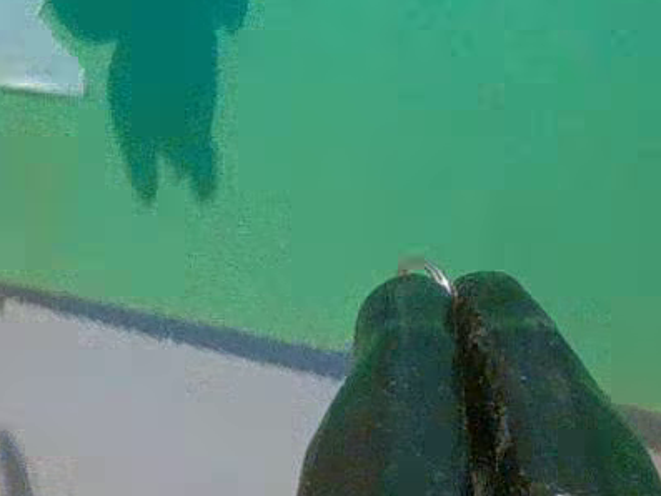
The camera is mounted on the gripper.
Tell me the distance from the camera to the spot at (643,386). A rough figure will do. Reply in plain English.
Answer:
The depth is 233mm.
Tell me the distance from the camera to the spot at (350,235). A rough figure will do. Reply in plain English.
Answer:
The depth is 234mm.
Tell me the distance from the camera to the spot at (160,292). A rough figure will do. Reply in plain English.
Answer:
The depth is 286mm.
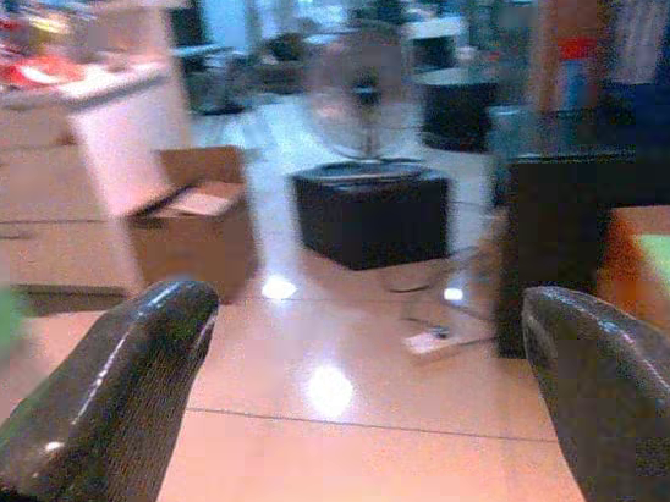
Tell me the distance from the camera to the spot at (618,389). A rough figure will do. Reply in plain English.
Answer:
The depth is 72mm.
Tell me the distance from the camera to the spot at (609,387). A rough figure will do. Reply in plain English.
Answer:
The depth is 74mm.
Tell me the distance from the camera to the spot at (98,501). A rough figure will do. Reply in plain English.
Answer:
The depth is 60mm.
